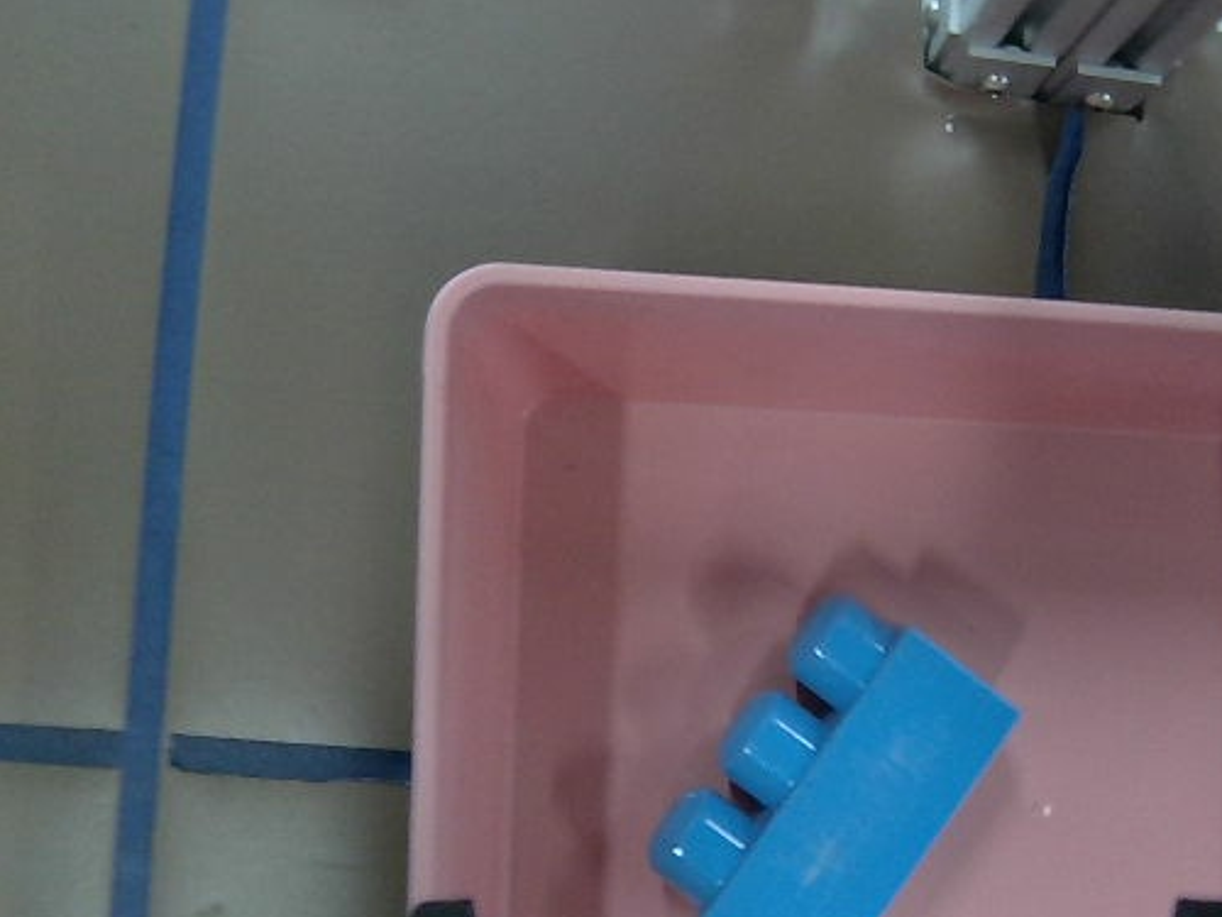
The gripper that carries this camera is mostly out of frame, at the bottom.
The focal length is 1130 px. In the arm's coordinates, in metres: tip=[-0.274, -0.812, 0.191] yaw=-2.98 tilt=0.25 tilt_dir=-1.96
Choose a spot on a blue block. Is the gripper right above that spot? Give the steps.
Blue block: pixel (861, 786)
Where the gripper would land: (728, 779)
Gap right in the image ≈ 0.034 m
Gap up in the image ≈ -0.002 m
Image right, in the arm's axes = (cos(yaw), sin(yaw)) = (cos(-2.98), sin(-2.98)) = (-0.987, -0.161)
Image up, in the arm's axes = (-sin(yaw), cos(yaw)) = (0.161, -0.987)
Move = gap right × image right + gap up × image up = 0.034 × (-0.987, -0.161) + (-0.002) × (0.161, -0.987) = (-0.034, -0.004) m
Target = tip + move = (-0.274, -0.812) + (-0.034, -0.004) = (-0.308, -0.816) m
Length of the move = √((-0.034)² + (-0.004)²) = 0.034 m
Lined up (within 0.02 m)? 0.034 ≥ 0.02, so no
